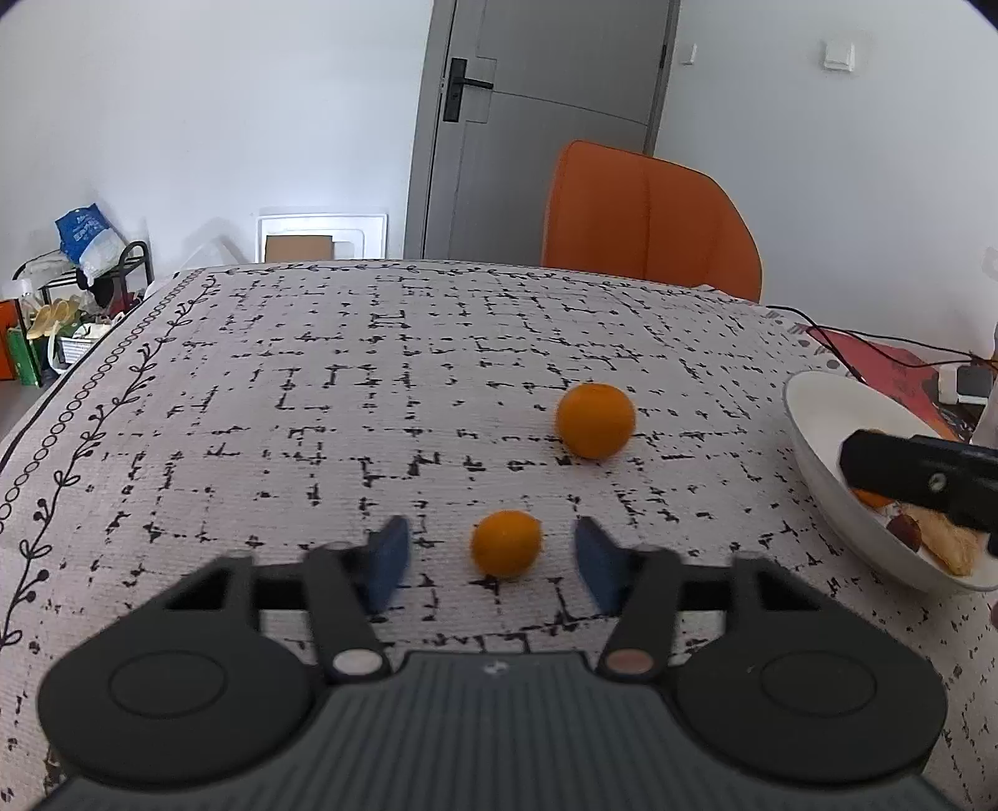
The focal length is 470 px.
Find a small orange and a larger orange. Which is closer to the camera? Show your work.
Small orange: at (505, 543), depth ~ 15.3 cm
Larger orange: at (595, 420), depth ~ 20.7 cm
Compare the depths: 15.3 < 20.7
Closer: small orange
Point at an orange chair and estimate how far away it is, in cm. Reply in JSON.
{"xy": [649, 225], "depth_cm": 74.0}
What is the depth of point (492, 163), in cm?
143.3
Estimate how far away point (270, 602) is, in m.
0.082
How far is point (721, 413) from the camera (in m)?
0.273
